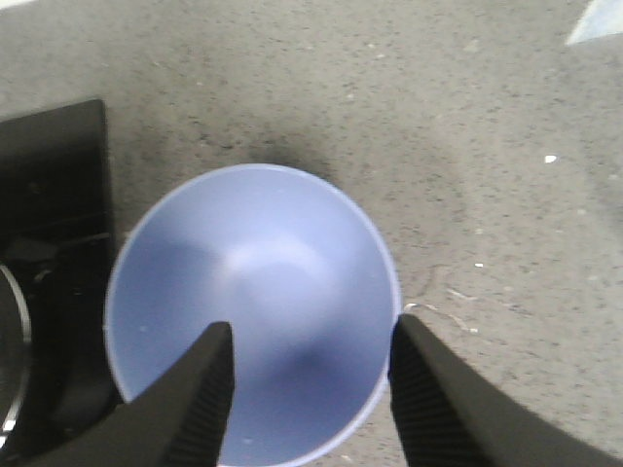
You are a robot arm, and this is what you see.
Please report the distance between the lens and the speckled desk at (487, 146).
Answer: 31.5 cm
Which sits closer to the camera, point (584, 446) or the lighter blue bowl at (251, 309), in this frame?
Answer: Point (584, 446)
Compare point (299, 275) with point (252, 63): which one is closer to the camera?
Answer: Point (299, 275)
